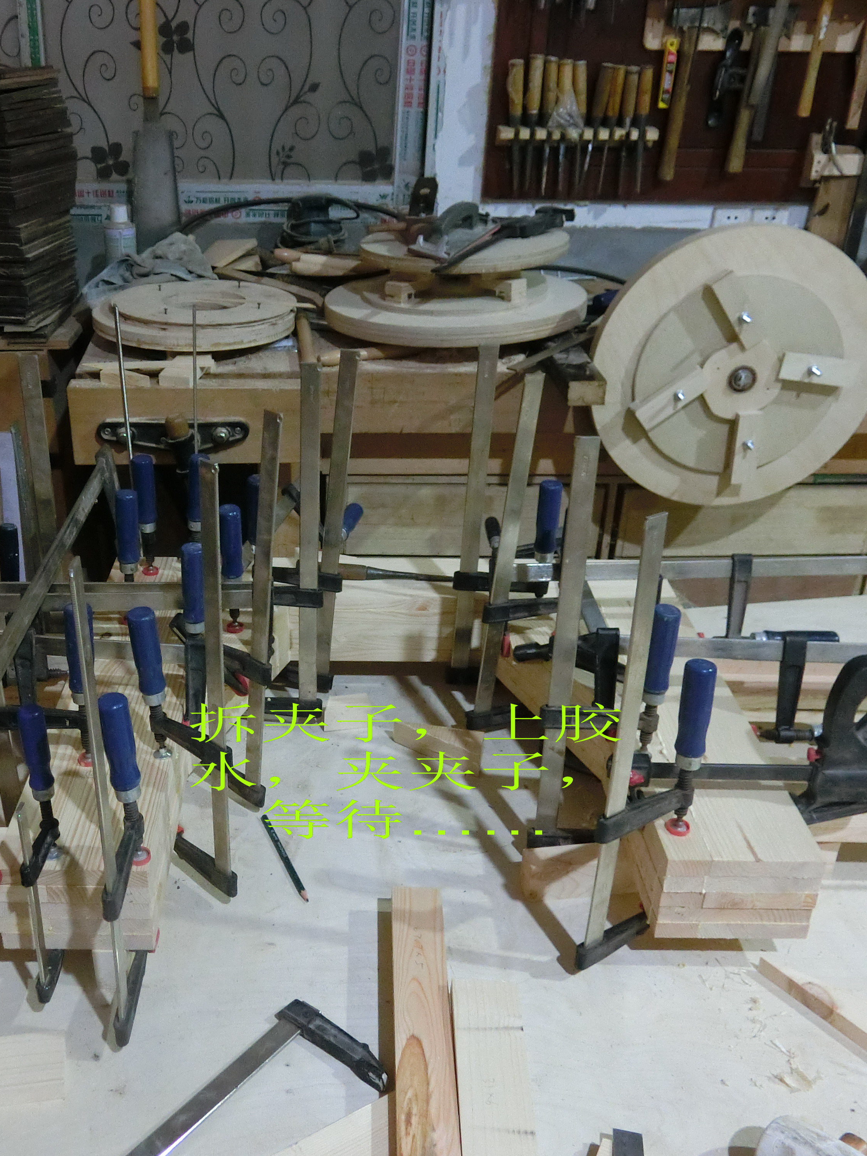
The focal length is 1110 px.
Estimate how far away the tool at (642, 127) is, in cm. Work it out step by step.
Edge pixels: (650, 64), (635, 191)
Actual size across the view ~ 27.9 cm
Size in the image = sqrt((650 - 635)**2 + (191 - 64)**2) = 128 px
Depth = focal length * actual size / size in the image = 1110 * 27.9 / 128 = 241.9 cm
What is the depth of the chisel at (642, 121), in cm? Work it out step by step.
Edge pixels: (649, 65), (634, 189)
Actual size across the view ~ 27.3 cm
Size in the image = sqrt((649 - 634)**2 + (189 - 65)**2) = 125 px
Depth = focal length * actual size / size in the image = 1110 * 27.3 / 125 = 242.4 cm
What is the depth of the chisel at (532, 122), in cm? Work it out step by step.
Edge pixels: (535, 54), (533, 192)
Actual size across the view ~ 30.2 cm
Size in the image = sqrt((535 - 533)**2 + (192 - 54)**2) = 138 px
Depth = focal length * actual size / size in the image = 1110 * 30.2 / 138 = 242.9 cm
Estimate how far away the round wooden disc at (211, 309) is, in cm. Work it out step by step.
Edge pixels: (92, 317), (299, 304)
Actual size across the view ~ 40.4 cm
Size in the image = sqrt((299 - 92)**2 + (317 - 304)**2) = 207 px
Depth = focal length * actual size / size in the image = 1110 * 40.4 / 207 = 216.6 cm
